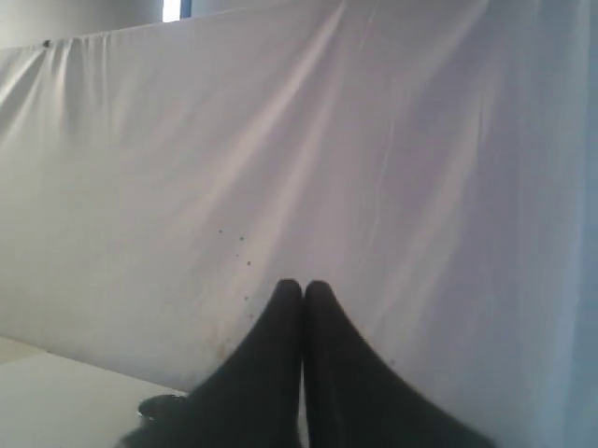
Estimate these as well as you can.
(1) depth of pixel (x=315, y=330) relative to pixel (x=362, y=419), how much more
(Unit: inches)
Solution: 1.3 in
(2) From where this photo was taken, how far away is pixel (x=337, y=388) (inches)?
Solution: 2.8 in
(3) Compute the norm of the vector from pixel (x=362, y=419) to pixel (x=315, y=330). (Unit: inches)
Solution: 1.3 in
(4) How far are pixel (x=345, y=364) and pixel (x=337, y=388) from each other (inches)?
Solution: 0.3 in
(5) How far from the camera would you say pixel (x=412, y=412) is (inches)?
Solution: 2.5 in
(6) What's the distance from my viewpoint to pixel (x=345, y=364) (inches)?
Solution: 3.1 in
